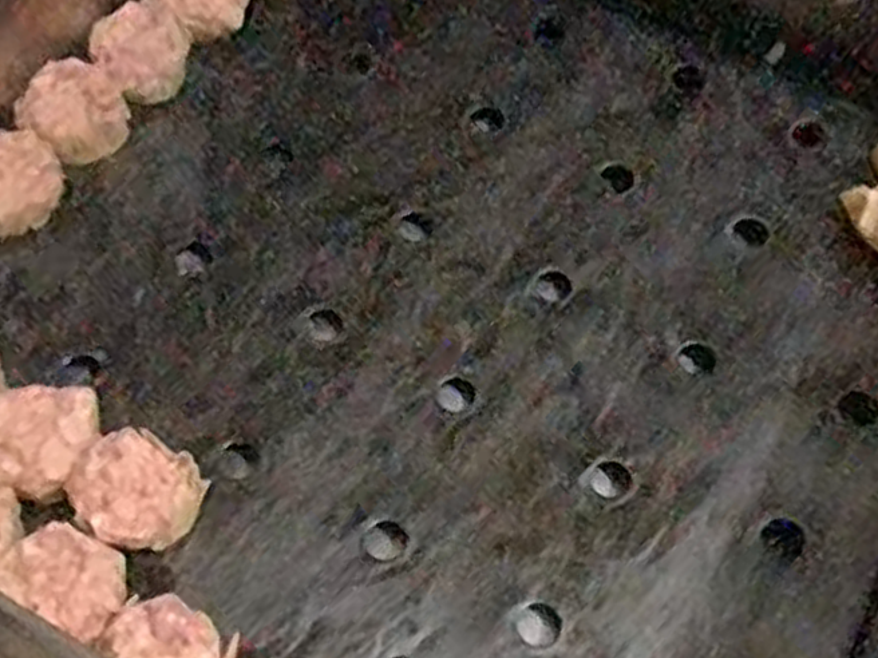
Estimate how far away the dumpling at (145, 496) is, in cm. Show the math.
Endpoints: (81, 461), (194, 525)
Real size ≈ 4.5 cm
Size in pixels = √((194 − 81)² + (525 − 461)²) = 130 px
Focal length ≈ 1000 px
Depth = focal length × real size / size in pixels = 1000 × 4.5 / 130 = 34.6 cm
